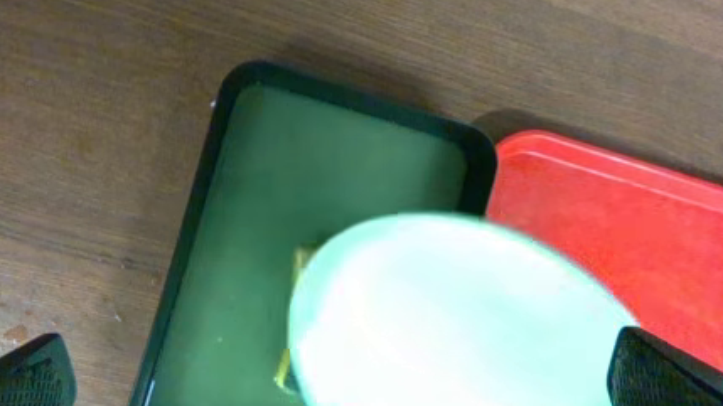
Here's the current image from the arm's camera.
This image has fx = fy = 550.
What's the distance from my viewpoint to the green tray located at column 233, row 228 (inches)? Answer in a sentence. The green tray located at column 233, row 228 has a depth from the camera of 14.6 in.
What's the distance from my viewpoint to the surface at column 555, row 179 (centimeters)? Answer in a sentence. The z-distance from the camera to the surface at column 555, row 179 is 41.9 cm.
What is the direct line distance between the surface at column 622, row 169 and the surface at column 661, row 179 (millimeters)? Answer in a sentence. Between the surface at column 622, row 169 and the surface at column 661, row 179, the distance is 35 mm.
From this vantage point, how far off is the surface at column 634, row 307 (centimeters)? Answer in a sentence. Relative to the camera, the surface at column 634, row 307 sits at a depth of 43.4 cm.
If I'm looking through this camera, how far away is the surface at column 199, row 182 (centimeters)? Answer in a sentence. The surface at column 199, row 182 is at a depth of 35.7 cm.
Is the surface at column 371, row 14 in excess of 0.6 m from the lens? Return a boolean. false
